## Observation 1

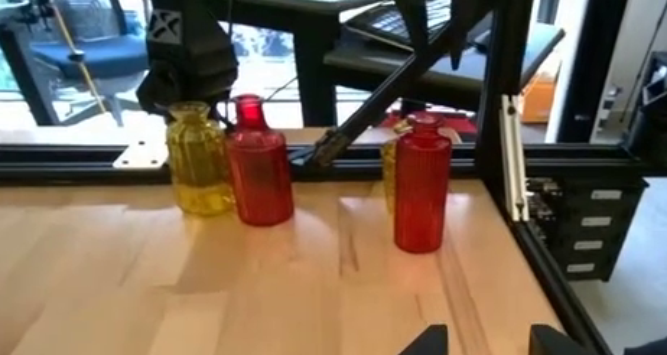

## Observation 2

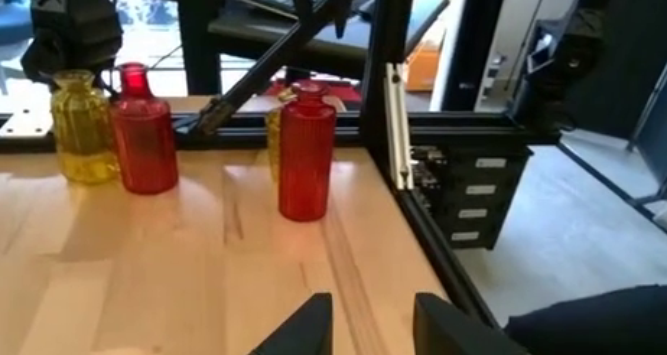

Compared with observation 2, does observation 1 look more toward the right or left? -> left
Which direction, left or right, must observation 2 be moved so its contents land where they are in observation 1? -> right
